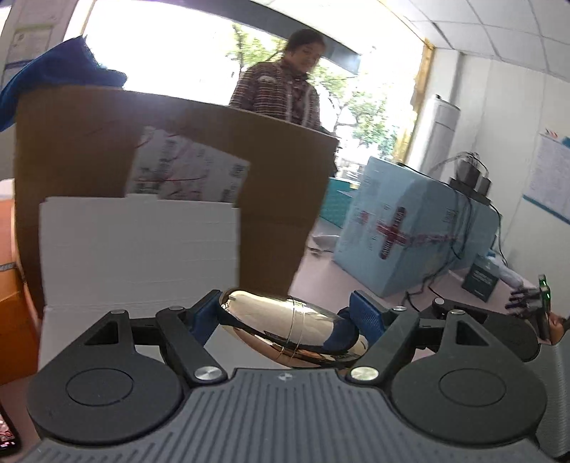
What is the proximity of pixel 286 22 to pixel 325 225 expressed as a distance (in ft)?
11.321

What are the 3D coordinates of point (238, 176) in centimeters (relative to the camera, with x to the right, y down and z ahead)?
(-5.6, -6.6, 30.5)

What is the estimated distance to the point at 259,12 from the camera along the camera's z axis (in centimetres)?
259.5

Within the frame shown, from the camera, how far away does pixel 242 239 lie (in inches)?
13.70

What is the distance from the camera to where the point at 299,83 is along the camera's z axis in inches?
40.19

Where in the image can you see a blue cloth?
[46, 82]

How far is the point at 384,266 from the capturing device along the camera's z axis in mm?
549

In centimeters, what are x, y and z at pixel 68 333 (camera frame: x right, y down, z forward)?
(-21.1, 9.7, 18.1)

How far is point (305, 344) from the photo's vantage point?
123mm

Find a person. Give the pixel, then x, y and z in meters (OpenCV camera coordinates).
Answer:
[285, 82], at (0.000, -0.630, 0.991)

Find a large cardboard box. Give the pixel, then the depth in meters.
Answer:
(278, 178), 0.337 meters

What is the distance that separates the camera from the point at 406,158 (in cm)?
277.6

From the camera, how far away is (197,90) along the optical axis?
2840 millimetres

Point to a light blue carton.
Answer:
(410, 232)

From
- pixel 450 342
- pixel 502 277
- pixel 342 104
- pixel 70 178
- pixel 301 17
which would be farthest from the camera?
pixel 342 104

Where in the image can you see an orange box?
[14,313]

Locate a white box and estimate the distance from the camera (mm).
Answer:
(143, 249), 225 mm

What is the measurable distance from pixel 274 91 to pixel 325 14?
2.781m

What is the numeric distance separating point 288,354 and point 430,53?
3.590 m

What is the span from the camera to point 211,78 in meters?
2.842

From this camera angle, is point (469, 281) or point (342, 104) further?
point (342, 104)

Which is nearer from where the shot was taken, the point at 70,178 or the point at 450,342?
the point at 450,342

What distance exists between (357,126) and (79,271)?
4.066 meters
